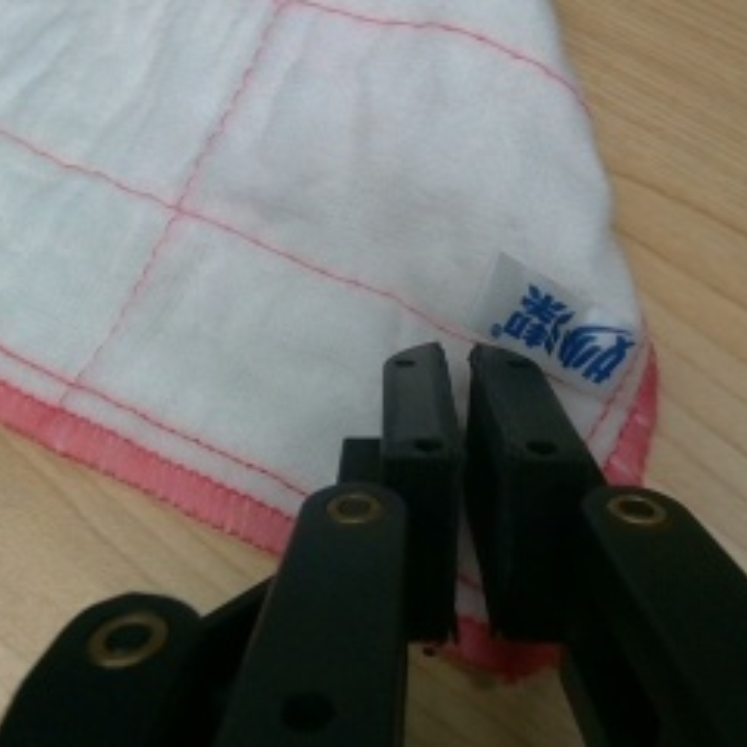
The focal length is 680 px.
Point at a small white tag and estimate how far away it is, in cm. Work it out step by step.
Position in the image: (533, 319)
Edge pixels: (483, 290), (628, 368)
Size in pixels = √((628 - 483)² + (368 - 290)²) = 165 px
Actual size ≈ 2.5 cm
Depth = focal length · actual size / size in pixels = 680 · 2.5 / 165 = 10.3 cm
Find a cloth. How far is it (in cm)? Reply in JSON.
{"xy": [138, 210], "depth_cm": 12.0}
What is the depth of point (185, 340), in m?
0.104
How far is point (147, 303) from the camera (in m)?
0.108
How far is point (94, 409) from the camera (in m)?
0.116
